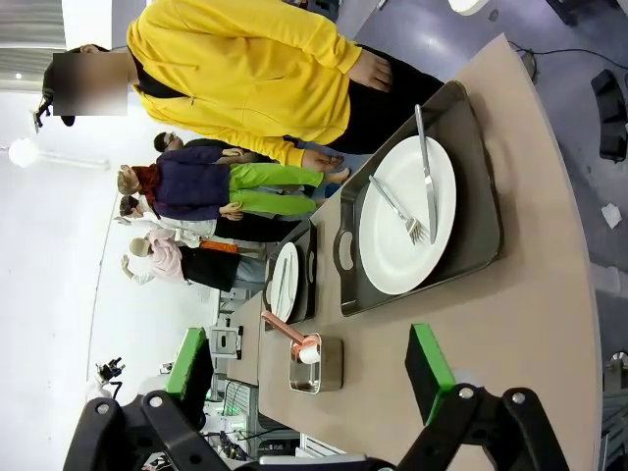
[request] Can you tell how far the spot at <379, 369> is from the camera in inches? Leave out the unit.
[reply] 22.8
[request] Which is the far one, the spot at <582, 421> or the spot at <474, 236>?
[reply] spot at <474, 236>
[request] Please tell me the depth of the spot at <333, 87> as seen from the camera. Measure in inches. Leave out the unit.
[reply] 32.8
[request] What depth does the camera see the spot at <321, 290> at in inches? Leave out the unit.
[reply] 34.0
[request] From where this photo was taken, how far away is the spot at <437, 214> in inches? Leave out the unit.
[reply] 19.7
